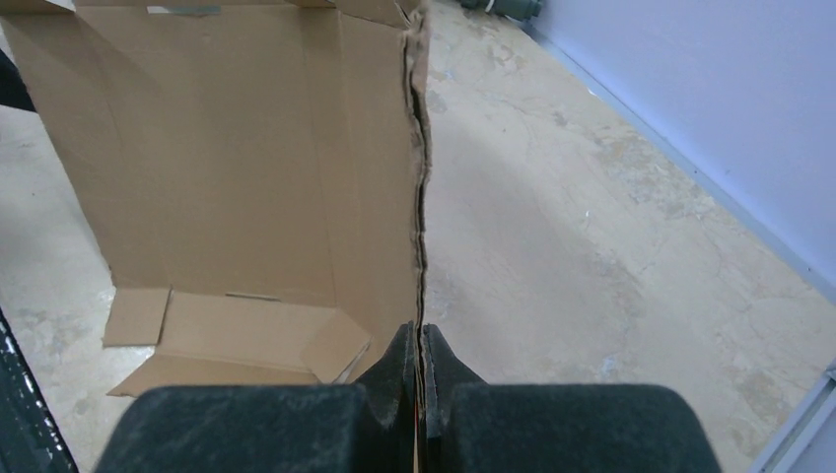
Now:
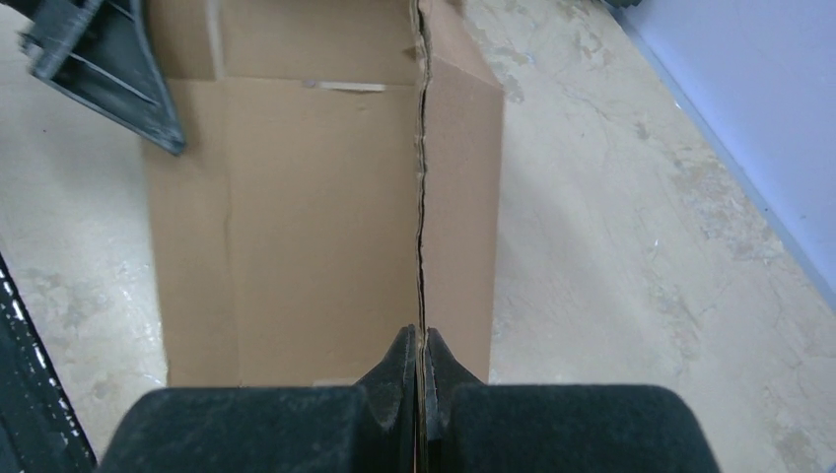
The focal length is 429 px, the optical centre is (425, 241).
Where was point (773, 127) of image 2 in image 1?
[676, 95]
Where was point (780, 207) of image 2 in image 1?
[706, 166]
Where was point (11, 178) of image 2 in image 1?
[5, 236]
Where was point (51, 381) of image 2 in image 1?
[38, 404]
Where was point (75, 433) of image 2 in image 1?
[59, 447]
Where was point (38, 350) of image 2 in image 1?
[27, 377]
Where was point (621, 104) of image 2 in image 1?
[537, 100]
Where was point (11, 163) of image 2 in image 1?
[5, 224]
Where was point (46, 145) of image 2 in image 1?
[35, 205]
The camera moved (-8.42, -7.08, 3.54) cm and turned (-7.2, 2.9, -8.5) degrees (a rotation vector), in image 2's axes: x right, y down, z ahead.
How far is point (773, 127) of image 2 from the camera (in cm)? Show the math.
Match in image 1: (676, 95)
Lens distortion: small
Without the rotation = (676, 95) rotated by (7.2, -2.9, 8.5) degrees = (681, 76)
Parallax in x = 681 − 773 = -92 px
Pixels from centre = 681 − 425 = 256 px
Depth = (focal length × move right − pixels from centre × move ahead) ÷ parallax = (429 × (-8.42) − 256 × 3.54) ÷ (-92) = (-3612.18 − 906.24) ÷ (-92) = -4518.42 ÷ (-92) = 49.1 cm
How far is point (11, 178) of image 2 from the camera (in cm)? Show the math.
Match in image 1: (5, 236)
Lens distortion: small
Without the rotation = (5, 236) rotated by (7.2, -2.9, 8.5) degrees = (-39, 111)
Parallax in y = 111 − 178 = -67 px
Pixels from centre = 111 − 241 = -130 px
Depth = (focal length × move down − pixels from centre × move ahead) ÷ parallax = (429 × (-7.08) − (-130) × 3.54) ÷ (-67) = (-3037.32 − (-460.2)) ÷ (-67) = -2577.12 ÷ (-67) = 38.5 cm
